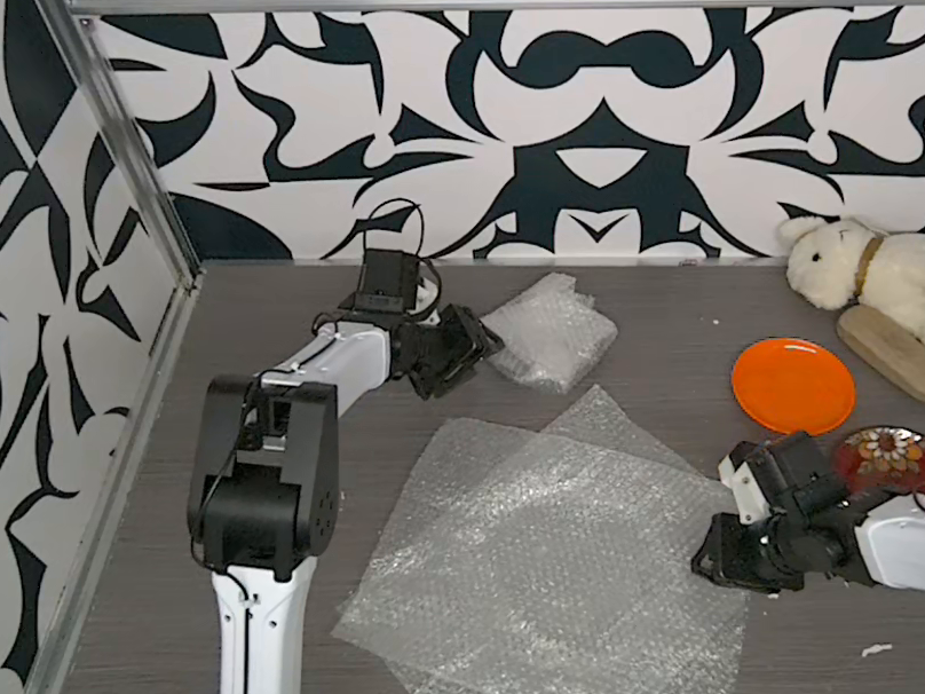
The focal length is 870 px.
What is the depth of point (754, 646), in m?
0.890
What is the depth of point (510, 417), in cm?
105.5
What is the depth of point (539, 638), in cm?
88.3
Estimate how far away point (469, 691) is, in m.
0.854
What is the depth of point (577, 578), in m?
0.927
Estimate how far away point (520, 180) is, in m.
1.166
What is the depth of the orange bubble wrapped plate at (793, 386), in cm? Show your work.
Endpoints: (732, 386), (854, 386)
True span ≈ 15.2 cm
Span in the image = 854 − 732 = 122 px
Distance from the camera = focal length × true span / span in the image = 870 × 15.2 / 122 = 108.4 cm
